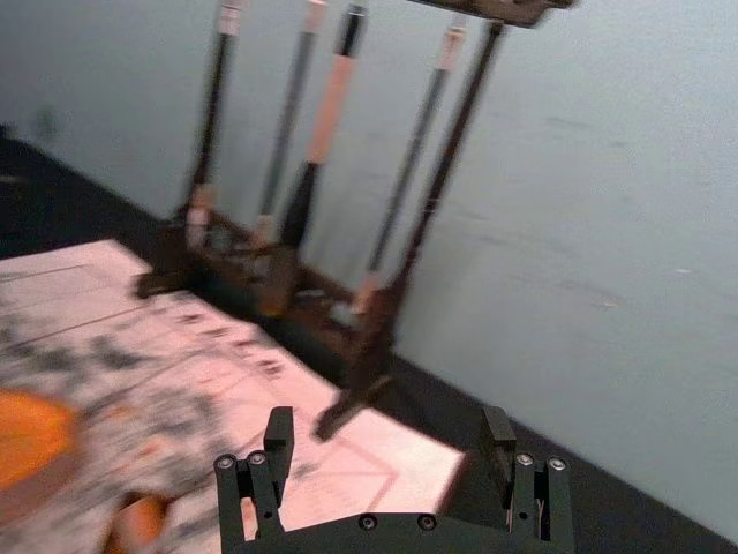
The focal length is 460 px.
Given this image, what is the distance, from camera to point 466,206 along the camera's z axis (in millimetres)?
452

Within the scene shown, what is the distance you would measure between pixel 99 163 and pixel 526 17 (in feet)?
2.216

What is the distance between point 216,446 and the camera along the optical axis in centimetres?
32.9

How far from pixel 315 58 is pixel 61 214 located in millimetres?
382

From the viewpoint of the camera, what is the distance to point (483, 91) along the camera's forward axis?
425 millimetres

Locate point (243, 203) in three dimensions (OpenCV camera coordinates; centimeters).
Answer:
(-15.9, -9.6, 59.1)

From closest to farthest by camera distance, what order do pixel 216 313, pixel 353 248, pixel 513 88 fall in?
pixel 513 88
pixel 216 313
pixel 353 248

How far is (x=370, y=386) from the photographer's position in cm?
40.3

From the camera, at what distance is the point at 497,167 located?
43.2 cm

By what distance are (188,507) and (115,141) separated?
0.589m

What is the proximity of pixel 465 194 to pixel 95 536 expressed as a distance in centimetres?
39.2

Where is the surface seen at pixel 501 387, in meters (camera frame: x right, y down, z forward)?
(0.139, 0.114, 0.468)

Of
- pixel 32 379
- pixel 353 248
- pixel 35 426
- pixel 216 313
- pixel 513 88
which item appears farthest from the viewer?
pixel 353 248

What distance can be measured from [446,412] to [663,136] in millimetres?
306

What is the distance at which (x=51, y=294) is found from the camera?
0.432 m

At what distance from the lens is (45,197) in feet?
1.994

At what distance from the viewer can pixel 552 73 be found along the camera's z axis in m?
0.395

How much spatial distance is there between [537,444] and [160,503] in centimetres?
33.9

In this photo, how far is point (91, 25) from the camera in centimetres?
65.3

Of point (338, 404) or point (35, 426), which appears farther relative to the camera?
point (338, 404)

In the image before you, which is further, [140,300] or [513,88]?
[140,300]

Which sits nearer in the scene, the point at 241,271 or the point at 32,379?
the point at 32,379

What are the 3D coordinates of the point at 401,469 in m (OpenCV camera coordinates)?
(0.028, 0.152, 0.359)
